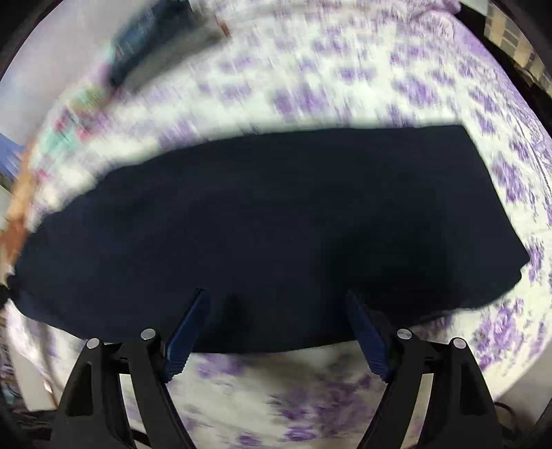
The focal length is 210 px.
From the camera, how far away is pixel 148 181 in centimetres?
20.0

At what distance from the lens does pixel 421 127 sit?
166 mm

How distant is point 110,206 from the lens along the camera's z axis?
0.206 metres

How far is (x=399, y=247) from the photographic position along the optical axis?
135 mm

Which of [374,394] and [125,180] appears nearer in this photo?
[374,394]

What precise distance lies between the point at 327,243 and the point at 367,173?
0.228 feet

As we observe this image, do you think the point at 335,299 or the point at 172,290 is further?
the point at 172,290

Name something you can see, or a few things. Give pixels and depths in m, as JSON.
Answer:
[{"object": "pants", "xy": [276, 214], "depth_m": 0.159}]

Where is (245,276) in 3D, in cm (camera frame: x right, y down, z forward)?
(-2.2, 3.0, 14.8)

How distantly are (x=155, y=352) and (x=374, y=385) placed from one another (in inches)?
5.31

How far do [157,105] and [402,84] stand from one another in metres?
0.377

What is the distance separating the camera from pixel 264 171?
175 millimetres

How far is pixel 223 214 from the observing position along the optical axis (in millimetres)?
168

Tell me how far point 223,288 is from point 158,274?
66mm

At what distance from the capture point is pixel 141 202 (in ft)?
0.635

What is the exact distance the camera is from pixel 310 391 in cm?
11.5

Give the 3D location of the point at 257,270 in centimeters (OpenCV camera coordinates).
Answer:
(-1.4, 2.5, 14.8)
